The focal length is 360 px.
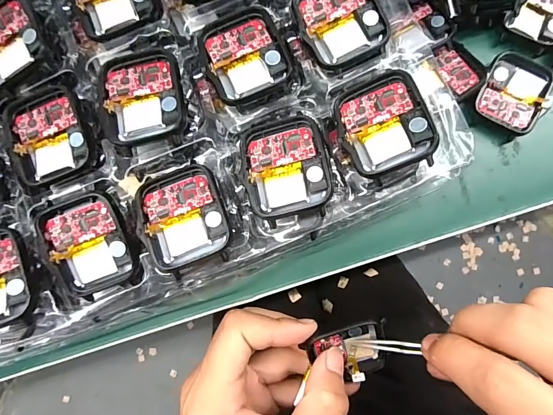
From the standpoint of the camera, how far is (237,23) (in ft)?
0.580

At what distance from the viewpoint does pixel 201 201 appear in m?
0.168

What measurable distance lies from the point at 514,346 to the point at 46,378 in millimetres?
1087

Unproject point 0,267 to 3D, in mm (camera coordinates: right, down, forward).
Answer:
(-126, 27, 173)

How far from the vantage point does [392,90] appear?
160mm

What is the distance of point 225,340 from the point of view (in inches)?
7.03

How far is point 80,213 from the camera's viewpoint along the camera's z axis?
17.1cm

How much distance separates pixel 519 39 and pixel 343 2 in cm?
11.9

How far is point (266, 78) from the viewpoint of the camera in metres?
0.172

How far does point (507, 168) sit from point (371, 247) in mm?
94

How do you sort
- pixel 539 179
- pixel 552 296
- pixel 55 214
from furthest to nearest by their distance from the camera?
pixel 539 179
pixel 55 214
pixel 552 296

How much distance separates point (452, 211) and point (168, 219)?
0.160m

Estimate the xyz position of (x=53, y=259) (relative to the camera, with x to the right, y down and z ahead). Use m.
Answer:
(-0.101, 0.024, 0.171)

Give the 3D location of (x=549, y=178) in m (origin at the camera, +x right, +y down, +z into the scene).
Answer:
(0.163, -0.018, 0.209)

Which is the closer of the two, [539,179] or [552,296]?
[552,296]

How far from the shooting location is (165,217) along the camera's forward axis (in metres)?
0.167

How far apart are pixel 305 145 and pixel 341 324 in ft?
1.276

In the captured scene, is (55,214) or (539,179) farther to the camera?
(539,179)

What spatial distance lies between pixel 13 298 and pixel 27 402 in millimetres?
986

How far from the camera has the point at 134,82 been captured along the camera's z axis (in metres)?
0.174

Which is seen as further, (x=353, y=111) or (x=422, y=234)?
(x=422, y=234)

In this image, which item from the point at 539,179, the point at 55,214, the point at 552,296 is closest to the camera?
the point at 552,296

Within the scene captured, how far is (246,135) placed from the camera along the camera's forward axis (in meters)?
0.168
